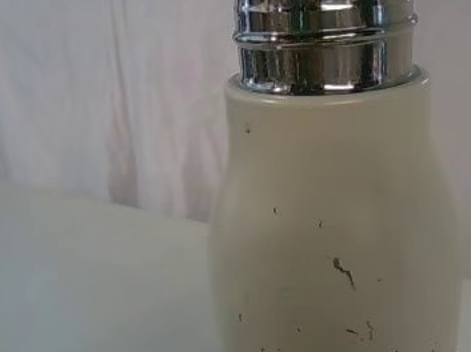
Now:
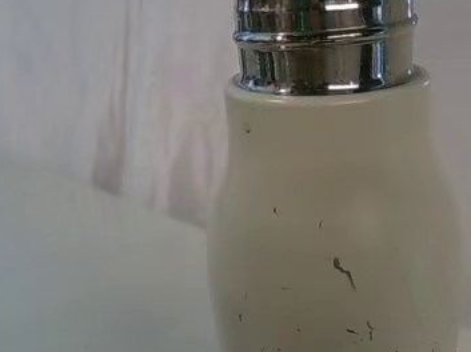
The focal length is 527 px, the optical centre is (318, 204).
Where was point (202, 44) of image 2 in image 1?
[190, 43]
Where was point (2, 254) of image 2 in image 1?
[29, 282]
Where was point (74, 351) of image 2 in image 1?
out of view
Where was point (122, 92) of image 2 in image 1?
[122, 105]
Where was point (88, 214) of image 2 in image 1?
[108, 230]
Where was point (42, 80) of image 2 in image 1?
[45, 106]
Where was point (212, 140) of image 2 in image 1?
[217, 138]
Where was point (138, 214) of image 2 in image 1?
[156, 222]
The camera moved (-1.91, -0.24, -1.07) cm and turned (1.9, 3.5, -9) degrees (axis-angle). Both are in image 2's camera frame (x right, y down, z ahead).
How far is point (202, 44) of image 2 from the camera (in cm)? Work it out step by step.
Match in image 1: (190, 43)
Lens distortion: small
Without the rotation = (190, 43) rotated by (-1.9, -3.5, 9) degrees = (183, 39)
Parallax in x = 183 - 202 = -19 px
Pixels from centre = 183 - 318 = -135 px
Depth = (focal length * move right - pixels from centre * move ahead) / parallax = (527 * (-1.91) - (-135) * (-1.07)) / (-19) = (-1006.57 - 144.45) / (-19) = -1151.02 / (-19) = 60.6 cm
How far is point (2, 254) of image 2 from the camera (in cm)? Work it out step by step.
Match in image 1: (29, 282)
Lens distortion: small
Without the rotation = (29, 282) rotated by (-1.9, -3.5, 9) degrees = (-26, 252)
Parallax in x = -26 - 2 = -28 px
Pixels from centre = -26 - 318 = -344 px
Depth = (focal length * move right - pixels from centre * move ahead) / parallax = (527 * (-1.91) - (-344) * (-1.07)) / (-28) = (-1006.57 - 368.08) / (-28) = -1374.65 / (-28) = 49.1 cm
